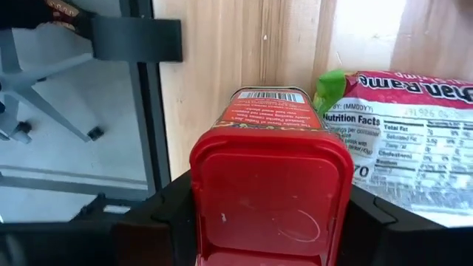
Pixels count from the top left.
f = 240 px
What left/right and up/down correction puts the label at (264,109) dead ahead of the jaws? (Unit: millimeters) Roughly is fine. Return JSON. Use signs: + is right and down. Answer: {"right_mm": 0, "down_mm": -32}
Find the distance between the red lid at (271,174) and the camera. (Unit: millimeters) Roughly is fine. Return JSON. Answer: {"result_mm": 68}
